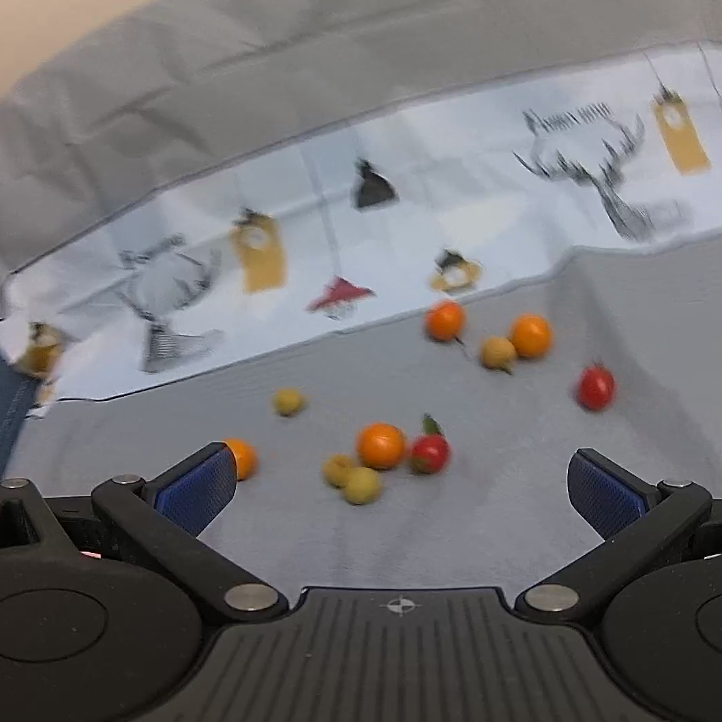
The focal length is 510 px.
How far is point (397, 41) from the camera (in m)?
0.609
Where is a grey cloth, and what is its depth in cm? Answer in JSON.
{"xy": [314, 34], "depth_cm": 58.9}
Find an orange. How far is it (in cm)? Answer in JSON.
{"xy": [379, 446], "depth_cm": 38.8}
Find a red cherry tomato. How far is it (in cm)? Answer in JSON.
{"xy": [598, 385], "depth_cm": 38.2}
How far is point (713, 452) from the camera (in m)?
0.318
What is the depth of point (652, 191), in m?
0.598
